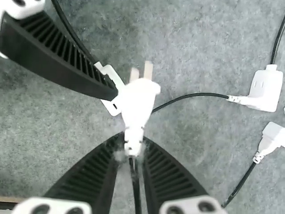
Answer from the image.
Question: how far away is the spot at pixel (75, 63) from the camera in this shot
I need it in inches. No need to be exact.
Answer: 4 inches

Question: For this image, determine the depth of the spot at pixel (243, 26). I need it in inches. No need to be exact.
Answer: 10 inches

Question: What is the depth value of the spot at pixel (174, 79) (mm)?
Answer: 241 millimeters

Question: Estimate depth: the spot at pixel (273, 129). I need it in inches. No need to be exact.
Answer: 10 inches

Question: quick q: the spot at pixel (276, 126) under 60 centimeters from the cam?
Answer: yes

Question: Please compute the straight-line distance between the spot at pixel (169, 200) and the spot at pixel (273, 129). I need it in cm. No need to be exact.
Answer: 24 centimeters

